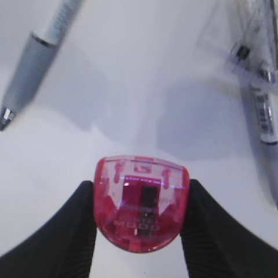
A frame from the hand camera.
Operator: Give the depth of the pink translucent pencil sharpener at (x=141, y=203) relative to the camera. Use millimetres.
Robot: About 106 millimetres from the camera.
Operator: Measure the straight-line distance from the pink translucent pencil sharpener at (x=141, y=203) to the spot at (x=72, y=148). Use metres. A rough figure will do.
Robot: Best guess: 0.08 metres.
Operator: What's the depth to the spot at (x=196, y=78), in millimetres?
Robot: It's about 148 millimetres away.
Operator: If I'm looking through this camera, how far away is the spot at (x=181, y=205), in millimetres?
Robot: It's 104 millimetres away.
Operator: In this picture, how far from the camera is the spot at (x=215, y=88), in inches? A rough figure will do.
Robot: 6 inches, roughly.
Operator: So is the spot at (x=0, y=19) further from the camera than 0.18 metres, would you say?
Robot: nope
